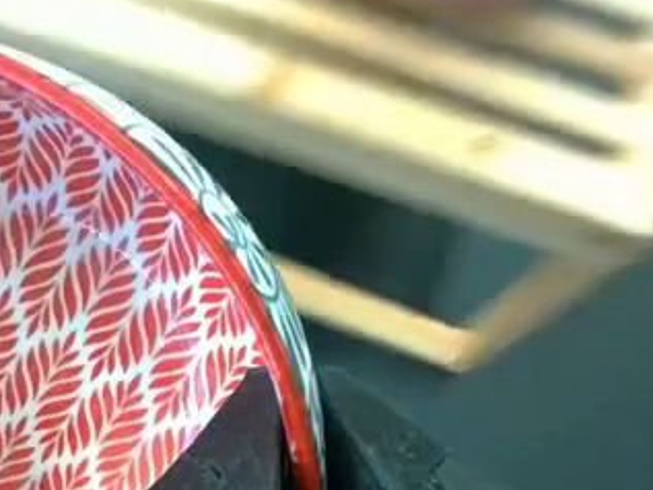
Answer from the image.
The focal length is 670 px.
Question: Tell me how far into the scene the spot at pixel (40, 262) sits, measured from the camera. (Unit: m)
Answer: 0.127 m

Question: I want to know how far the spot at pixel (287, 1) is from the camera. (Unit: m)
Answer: 0.223 m

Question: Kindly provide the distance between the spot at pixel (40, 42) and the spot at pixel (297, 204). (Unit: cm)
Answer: 19.6 cm

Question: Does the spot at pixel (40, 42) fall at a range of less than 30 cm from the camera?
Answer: yes

